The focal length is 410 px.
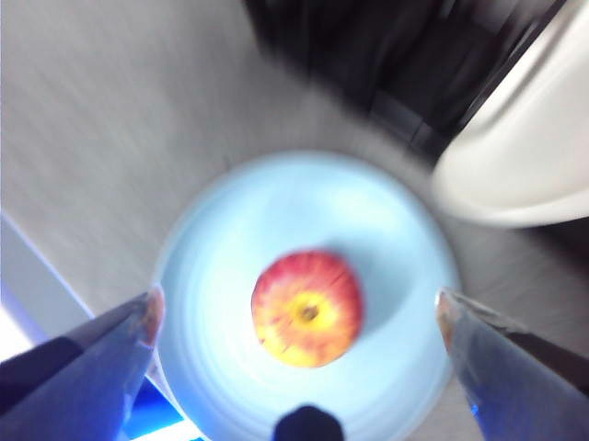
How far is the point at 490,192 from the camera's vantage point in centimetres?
20.9

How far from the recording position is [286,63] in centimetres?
33.7

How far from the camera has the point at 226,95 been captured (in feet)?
1.118

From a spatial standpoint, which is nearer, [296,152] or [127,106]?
[296,152]

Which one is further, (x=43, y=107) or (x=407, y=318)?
(x=43, y=107)

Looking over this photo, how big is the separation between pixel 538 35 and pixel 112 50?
331 millimetres

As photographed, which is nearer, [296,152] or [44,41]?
[296,152]

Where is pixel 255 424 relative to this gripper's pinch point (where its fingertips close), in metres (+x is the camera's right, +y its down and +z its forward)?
(-0.009, 0.014, -0.052)

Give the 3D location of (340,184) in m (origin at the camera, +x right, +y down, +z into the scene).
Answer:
(0.027, -0.025, 0.294)

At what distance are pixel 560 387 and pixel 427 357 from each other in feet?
0.713

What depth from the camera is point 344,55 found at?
11.76 inches

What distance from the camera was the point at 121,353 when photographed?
83 mm

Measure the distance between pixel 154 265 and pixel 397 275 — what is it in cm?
17.8

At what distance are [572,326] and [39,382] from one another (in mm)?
307

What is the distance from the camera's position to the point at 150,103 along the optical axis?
349mm

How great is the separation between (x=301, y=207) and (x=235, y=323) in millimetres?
96

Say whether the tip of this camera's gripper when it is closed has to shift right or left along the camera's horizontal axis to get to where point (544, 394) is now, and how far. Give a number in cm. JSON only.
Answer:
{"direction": "right", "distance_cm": 3.3}

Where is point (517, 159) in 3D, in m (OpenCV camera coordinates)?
(0.107, -0.030, 0.208)

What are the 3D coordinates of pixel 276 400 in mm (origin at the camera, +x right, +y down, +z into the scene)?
(-17, 121, 277)

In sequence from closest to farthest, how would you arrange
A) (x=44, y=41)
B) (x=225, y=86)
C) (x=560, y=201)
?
(x=560, y=201)
(x=225, y=86)
(x=44, y=41)

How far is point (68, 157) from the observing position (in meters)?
0.346

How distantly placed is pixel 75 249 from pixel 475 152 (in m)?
0.294

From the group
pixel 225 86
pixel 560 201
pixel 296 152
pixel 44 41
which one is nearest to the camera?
pixel 560 201

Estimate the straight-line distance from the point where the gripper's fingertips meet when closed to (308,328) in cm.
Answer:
10.4

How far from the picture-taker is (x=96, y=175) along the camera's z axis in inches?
13.34

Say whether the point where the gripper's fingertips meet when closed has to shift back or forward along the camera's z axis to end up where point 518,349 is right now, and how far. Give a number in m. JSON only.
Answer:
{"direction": "back", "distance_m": 0.060}

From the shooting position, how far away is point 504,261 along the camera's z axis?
28.6 cm
